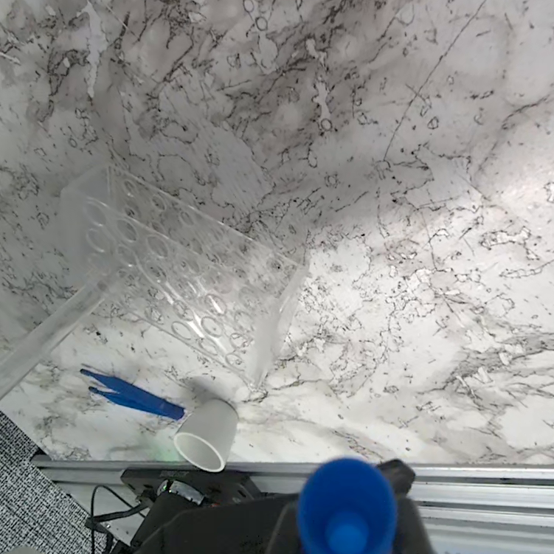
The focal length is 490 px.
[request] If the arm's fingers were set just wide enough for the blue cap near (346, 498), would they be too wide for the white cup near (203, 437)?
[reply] No
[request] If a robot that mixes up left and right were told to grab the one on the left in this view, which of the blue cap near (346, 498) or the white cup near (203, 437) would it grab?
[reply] The blue cap
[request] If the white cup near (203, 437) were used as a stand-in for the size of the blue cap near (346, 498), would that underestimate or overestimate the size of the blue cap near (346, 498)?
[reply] Overestimate
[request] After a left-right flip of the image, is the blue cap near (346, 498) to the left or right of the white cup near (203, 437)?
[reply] Left
